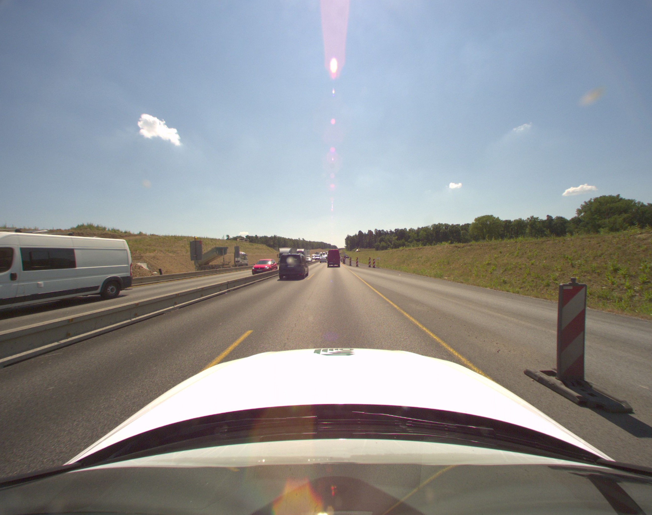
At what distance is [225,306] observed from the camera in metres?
7.77

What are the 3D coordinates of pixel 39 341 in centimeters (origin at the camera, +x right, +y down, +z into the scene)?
(-479, 139, 402)

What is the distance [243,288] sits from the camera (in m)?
12.4

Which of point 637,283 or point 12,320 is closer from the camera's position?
point 12,320

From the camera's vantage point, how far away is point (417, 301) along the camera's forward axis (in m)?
8.15

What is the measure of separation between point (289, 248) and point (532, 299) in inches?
1759

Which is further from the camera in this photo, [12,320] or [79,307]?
[79,307]

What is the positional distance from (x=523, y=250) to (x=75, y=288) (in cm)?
2326

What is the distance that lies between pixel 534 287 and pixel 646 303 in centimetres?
505

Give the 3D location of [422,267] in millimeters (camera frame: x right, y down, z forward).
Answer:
(8956, 1125, 23811)

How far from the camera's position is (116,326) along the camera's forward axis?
5343mm

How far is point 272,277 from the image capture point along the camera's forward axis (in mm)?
19151

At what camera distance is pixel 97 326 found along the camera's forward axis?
5020 millimetres

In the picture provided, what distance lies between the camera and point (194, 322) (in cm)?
596

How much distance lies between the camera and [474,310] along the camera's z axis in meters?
6.76

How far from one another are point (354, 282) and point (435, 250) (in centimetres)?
2075

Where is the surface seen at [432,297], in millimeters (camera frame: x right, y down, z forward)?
(3763, 1492, 8981)

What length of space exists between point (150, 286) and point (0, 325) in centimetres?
922

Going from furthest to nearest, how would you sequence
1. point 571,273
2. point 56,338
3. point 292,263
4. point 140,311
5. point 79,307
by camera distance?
point 292,263 → point 571,273 → point 79,307 → point 140,311 → point 56,338

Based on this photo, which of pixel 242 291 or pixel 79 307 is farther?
pixel 242 291

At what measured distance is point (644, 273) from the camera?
29.0ft

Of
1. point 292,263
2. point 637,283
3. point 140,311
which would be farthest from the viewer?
point 292,263

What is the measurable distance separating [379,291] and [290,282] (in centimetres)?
639
